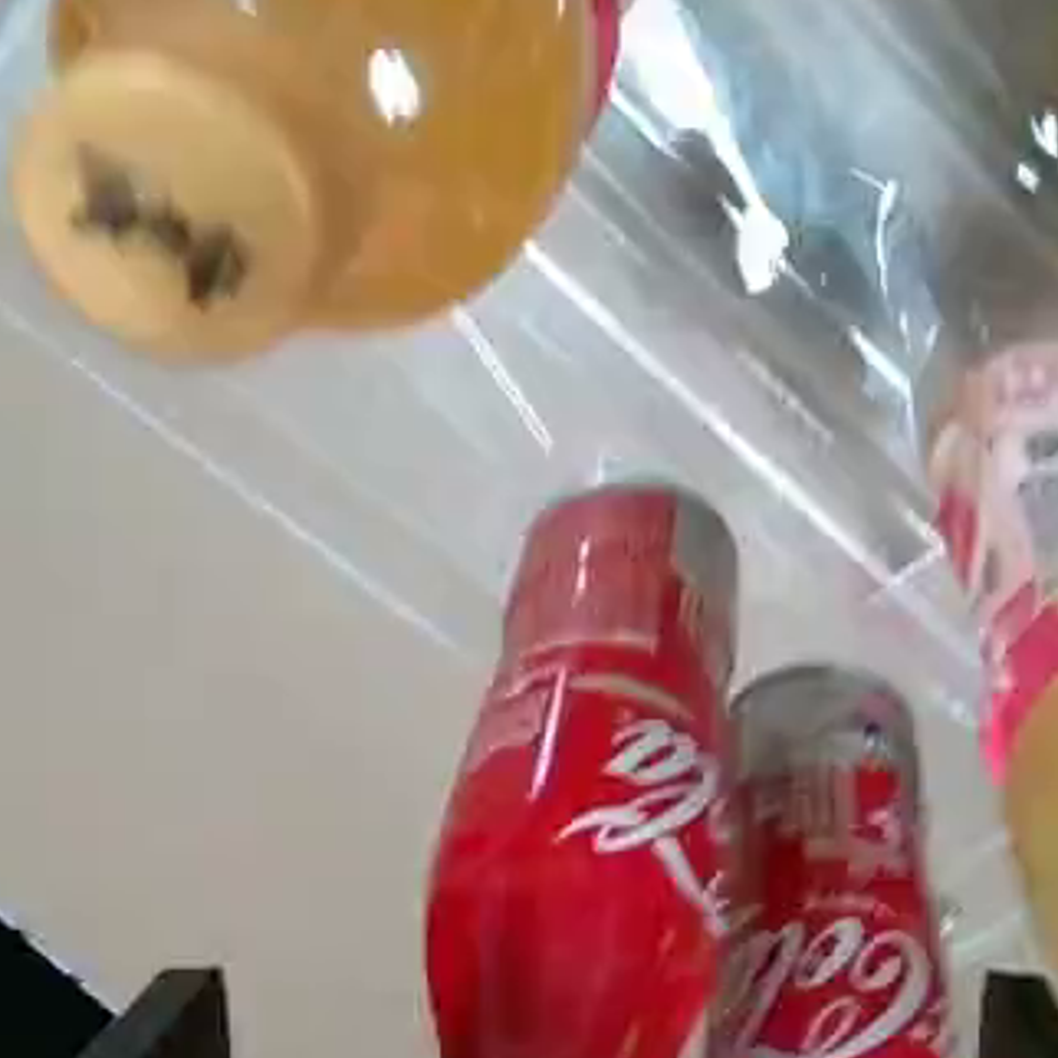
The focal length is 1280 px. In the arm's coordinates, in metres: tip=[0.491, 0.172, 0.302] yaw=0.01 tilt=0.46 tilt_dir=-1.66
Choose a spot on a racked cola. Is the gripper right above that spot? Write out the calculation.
Racked cola: pixel (583, 924)
Going straight down, the gripper lands at: (713, 207)
Offset right in the image ≈ -0.010 m
Offset up in the image ≈ -0.026 m
Image right, in the arm's axes = (cos(yaw), sin(yaw)) = (cos(0.01), sin(0.01)) = (1.000, 0.010)
Image up, in the arm's axes = (-sin(yaw), cos(yaw)) = (-0.010, 1.000)
Move = offset right · image right + offset up · image up = -0.010 · (1.000, 0.010) + (-0.026) · (-0.010, 1.000) = (-0.010, -0.026) m
New position = tip + move = (0.491, 0.172) + (-0.010, -0.026) = (0.481, 0.146) m
Length of the move = √((-0.010)² + (-0.026)²) = 0.028 m
Lined up (within 0.02 m)? 0.028 ≥ 0.02, so no
